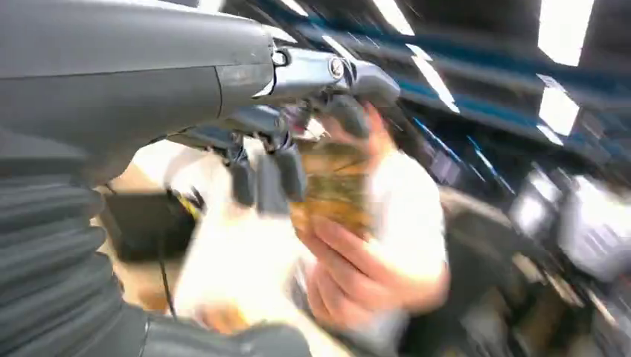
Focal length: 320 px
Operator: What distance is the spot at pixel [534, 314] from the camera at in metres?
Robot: 1.54
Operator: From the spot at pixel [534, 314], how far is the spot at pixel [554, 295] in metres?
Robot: 0.13
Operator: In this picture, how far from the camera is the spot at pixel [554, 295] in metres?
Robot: 1.52
